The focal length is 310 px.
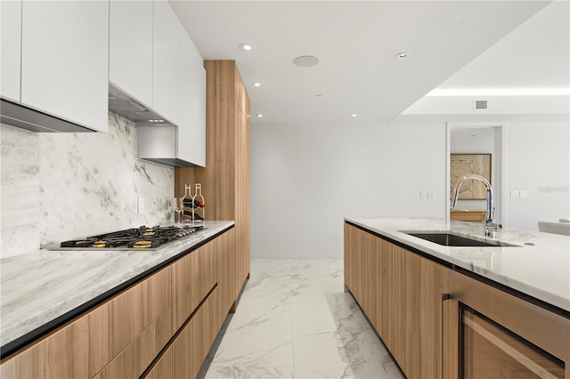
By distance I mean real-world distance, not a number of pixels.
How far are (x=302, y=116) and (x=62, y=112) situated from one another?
14.3ft

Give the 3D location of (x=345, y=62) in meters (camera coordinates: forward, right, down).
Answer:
(2.98, 0.57, -1.21)

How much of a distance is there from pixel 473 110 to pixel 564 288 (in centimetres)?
500

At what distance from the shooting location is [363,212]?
5.68 metres

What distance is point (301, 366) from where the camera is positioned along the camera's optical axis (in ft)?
6.49

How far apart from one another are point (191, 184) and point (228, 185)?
1.12 feet

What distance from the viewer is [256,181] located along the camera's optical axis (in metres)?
5.63

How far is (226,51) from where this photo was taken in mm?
2717

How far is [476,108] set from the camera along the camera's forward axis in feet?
16.1

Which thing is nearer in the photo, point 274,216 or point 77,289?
point 77,289

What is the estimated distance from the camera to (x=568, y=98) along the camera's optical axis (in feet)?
16.1

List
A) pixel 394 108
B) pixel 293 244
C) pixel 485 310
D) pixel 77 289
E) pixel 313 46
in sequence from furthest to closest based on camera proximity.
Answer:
pixel 293 244 → pixel 394 108 → pixel 313 46 → pixel 485 310 → pixel 77 289

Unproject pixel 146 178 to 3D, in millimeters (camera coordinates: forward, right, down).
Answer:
(2357, -1044, -84)

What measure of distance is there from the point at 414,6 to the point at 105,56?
191 cm

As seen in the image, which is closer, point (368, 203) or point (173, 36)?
point (173, 36)

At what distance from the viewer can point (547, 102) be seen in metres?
4.87

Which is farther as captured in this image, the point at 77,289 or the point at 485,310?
the point at 485,310

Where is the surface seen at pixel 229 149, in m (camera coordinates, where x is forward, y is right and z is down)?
(2.89, -0.51, -0.37)

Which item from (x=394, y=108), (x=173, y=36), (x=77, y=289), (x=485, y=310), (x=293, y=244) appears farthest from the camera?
(x=293, y=244)

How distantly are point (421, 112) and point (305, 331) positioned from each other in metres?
4.03

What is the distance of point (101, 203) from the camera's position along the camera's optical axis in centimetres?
178

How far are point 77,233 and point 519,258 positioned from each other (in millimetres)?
1924

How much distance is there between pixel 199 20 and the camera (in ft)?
7.36
